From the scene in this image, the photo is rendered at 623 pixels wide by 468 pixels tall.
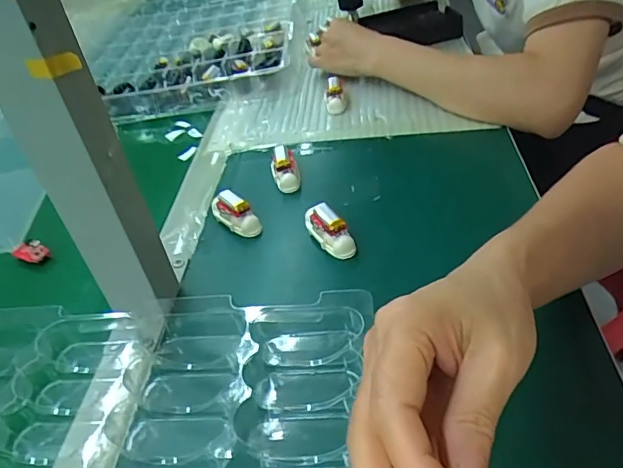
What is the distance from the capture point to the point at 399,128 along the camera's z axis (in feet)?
1.807

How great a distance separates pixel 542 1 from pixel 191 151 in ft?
1.298

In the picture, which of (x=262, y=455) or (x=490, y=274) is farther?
(x=262, y=455)

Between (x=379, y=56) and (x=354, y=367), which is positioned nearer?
(x=354, y=367)

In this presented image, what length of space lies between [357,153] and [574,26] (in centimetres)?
22.9

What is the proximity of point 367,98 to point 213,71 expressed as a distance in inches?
8.35

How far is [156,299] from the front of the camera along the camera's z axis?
14.14 inches

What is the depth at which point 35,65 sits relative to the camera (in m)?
0.259

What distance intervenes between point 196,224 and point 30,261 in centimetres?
15.4

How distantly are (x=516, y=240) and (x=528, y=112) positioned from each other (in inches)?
10.56

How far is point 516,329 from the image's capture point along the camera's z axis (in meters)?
0.212

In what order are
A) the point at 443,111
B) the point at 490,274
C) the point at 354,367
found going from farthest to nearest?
the point at 443,111 > the point at 354,367 > the point at 490,274

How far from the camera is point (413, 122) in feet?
1.813

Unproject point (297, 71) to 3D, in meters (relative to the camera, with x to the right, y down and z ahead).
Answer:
(-0.018, -0.217, 0.680)

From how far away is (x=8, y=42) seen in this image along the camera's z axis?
0.250 metres

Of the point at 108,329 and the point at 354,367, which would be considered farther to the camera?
the point at 108,329

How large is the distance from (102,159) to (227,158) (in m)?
0.254

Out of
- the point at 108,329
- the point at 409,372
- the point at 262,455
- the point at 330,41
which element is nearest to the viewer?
the point at 409,372

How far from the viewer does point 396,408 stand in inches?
6.97

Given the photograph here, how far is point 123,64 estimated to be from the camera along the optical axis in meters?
0.751

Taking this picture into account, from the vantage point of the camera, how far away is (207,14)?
0.875 metres

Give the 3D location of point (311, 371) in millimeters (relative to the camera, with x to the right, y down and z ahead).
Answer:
(0, 87, 324)

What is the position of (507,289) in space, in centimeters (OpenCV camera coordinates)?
(8.7, 2.4, 22.5)
